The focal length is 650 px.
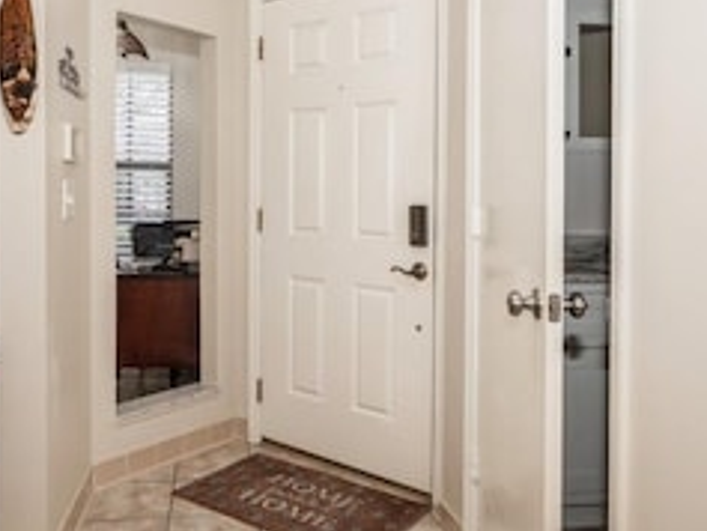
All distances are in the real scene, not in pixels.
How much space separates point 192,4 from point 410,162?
1308 millimetres

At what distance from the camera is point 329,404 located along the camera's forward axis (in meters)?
3.02

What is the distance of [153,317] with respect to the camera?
3768 millimetres

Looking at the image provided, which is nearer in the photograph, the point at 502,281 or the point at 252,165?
the point at 502,281

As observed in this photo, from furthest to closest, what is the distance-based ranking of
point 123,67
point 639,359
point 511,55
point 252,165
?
point 123,67 → point 252,165 → point 511,55 → point 639,359

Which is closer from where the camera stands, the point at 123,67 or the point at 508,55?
the point at 508,55

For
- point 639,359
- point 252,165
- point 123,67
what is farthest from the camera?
point 123,67

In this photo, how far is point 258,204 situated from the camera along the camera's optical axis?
10.3ft

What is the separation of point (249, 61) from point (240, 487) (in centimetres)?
198

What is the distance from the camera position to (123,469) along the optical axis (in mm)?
2807

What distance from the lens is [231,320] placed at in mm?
3271

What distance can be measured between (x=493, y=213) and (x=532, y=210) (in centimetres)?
39

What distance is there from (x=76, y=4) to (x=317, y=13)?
1.07 m

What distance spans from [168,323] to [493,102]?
2.53 metres

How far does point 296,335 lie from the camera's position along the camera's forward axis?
10.2 feet

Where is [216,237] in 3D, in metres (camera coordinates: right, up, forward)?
(-0.73, 0.15, 3.23)

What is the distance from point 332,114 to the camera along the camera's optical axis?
2.89 meters

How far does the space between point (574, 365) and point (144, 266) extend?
9.63ft

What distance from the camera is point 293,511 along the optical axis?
2603 mm

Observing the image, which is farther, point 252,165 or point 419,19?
point 252,165

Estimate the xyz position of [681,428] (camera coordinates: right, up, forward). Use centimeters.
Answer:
(59, -30, 128)

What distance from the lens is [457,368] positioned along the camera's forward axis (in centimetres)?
248

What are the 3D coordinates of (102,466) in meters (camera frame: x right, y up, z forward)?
(-1.11, -0.86, 2.72)
